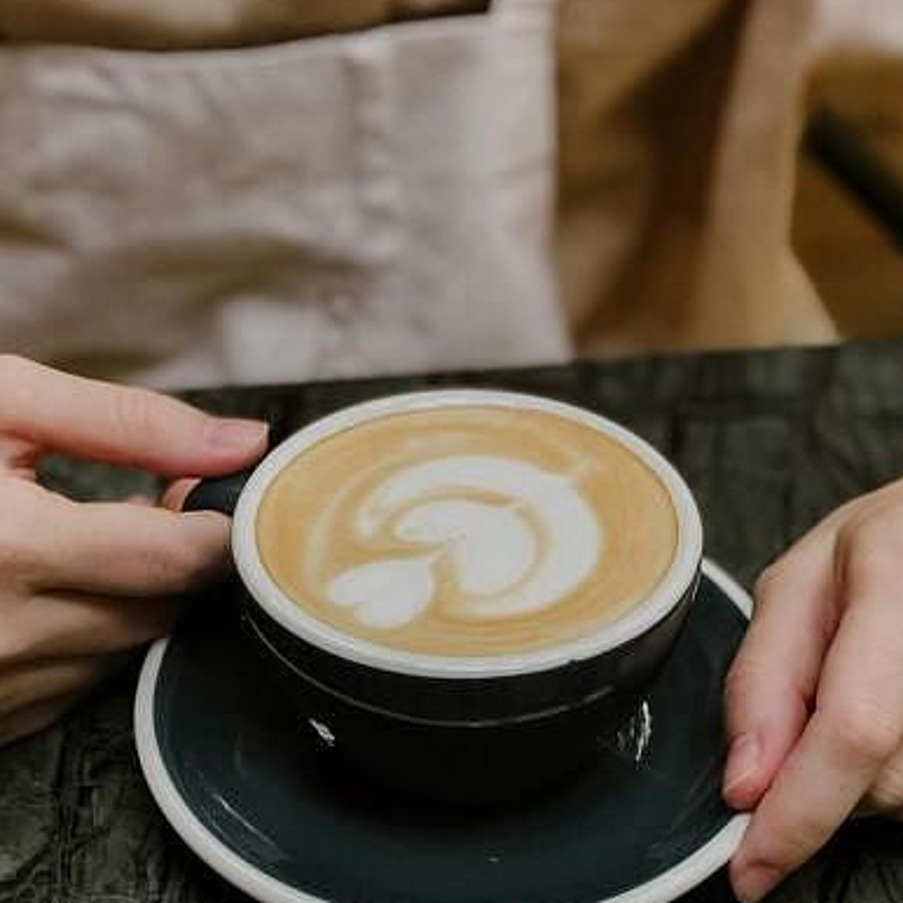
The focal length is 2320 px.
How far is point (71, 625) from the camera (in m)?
0.585
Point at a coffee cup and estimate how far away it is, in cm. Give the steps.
Position in the image: (464, 586)
Edge pixels: (235, 567), (693, 595)
Span in pixels = sqrt((693 - 235)^2 + (595 - 567)^2) = 459 px
Physical span: about 10.8 cm
Depth = focal length * physical span / span in pixels = 2320 * 10.8 / 459 = 54.6 cm
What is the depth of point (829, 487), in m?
0.706
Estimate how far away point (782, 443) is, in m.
0.726
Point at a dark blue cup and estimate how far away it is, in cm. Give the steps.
Position in the image: (459, 693)
Edge pixels: (244, 614), (651, 679)
Span in pixels = sqrt((651 - 244)^2 + (679 - 614)^2) = 412 px
Physical span: about 9.2 cm
Depth = focal length * physical span / span in pixels = 2320 * 9.2 / 412 = 51.8 cm
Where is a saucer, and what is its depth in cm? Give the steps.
Position in the image: (438, 848)
Edge pixels: (148, 782), (742, 819)
Span in pixels = sqrt((742 - 148)^2 + (819 - 782)^2) = 595 px
Physical span: about 13.9 cm
Depth = focal length * physical span / span in pixels = 2320 * 13.9 / 595 = 54.2 cm
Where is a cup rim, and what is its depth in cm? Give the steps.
Position in the image: (462, 665)
Edge pixels: (232, 539), (700, 548)
Span in pixels = sqrt((700 - 232)^2 + (548 - 539)^2) = 468 px
Physical span: about 10.7 cm
Depth = focal length * physical span / span in pixels = 2320 * 10.7 / 468 = 53.0 cm
